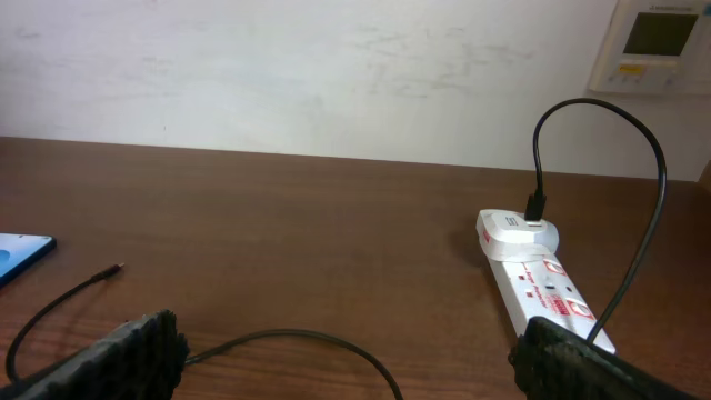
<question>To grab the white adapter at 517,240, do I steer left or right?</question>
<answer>Right</answer>
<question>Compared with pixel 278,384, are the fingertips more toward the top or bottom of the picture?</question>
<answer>Top</answer>
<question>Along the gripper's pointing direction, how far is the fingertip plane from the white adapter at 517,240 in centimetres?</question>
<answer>22.7 centimeters</answer>
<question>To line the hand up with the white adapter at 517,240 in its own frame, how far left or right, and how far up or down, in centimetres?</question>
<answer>Right: 15.7 centimeters, down: 10.9 centimeters</answer>
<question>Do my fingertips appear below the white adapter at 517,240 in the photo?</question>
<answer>Yes</answer>
